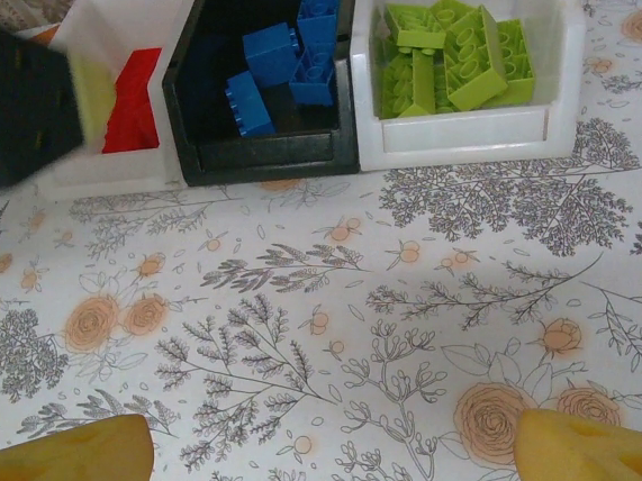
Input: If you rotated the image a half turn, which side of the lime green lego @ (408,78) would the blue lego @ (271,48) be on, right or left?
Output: right
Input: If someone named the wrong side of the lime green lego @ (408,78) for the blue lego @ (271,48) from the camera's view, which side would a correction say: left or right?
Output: left
